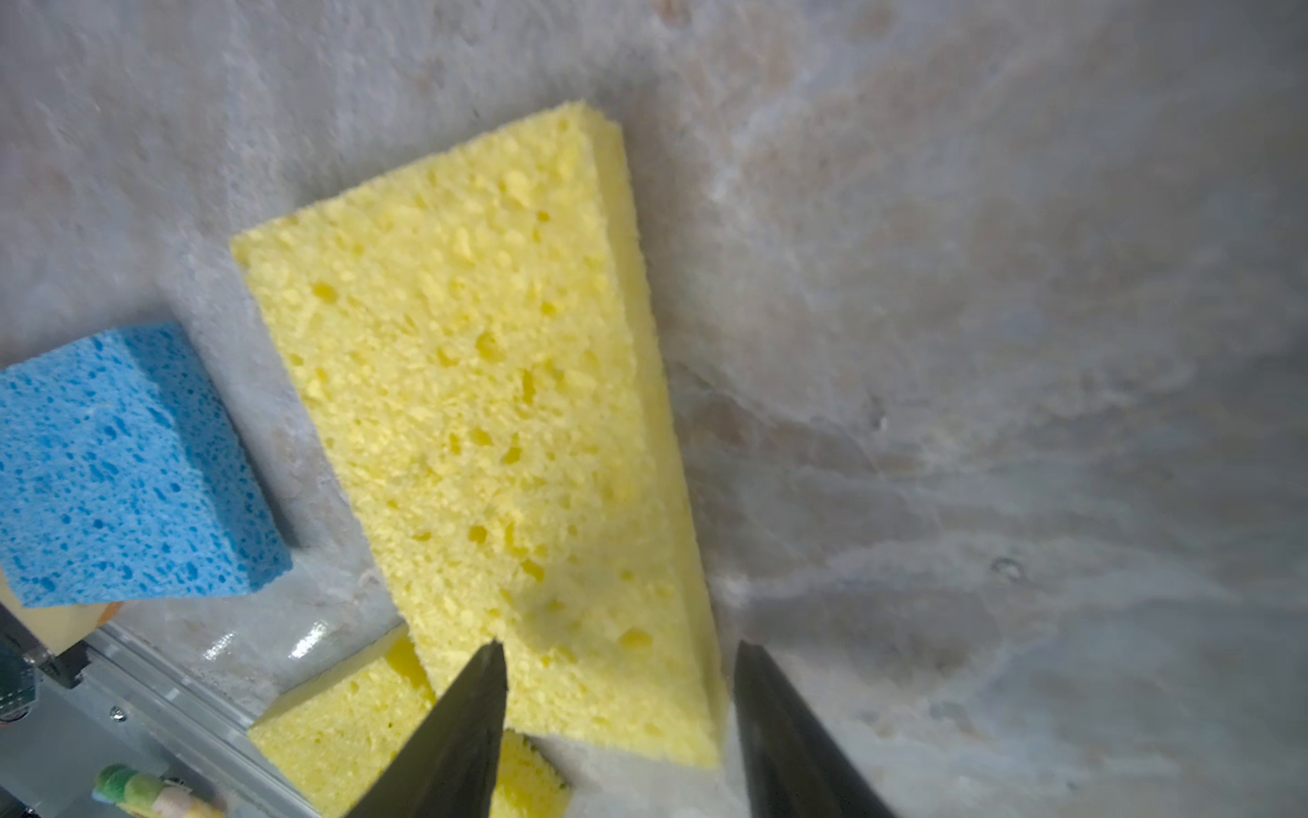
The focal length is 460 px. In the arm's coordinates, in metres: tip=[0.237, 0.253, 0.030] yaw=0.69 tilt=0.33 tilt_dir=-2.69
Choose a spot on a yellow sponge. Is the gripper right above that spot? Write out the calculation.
Yellow sponge: pixel (481, 396)
Where the gripper would land: (617, 663)
Gap right in the image: about -0.024 m
Gap up in the image: about 0.054 m
Image right, in the arm's axes = (cos(yaw), sin(yaw)) = (cos(0.69), sin(0.69)) = (0.771, 0.637)
Image up, in the arm's axes = (-sin(yaw), cos(yaw)) = (-0.637, 0.771)
Move = gap right * image right + gap up * image up = -0.024 * (0.771, 0.637) + 0.054 * (-0.637, 0.771) = (-0.053, 0.026) m
New position = tip + move = (0.237, 0.253) + (-0.053, 0.026) = (0.184, 0.279) m
Length of the move = sqrt((-0.053)^2 + 0.026^2) = 0.059 m
Lined up (within 0.02 m)? 0.059 >= 0.02, so no
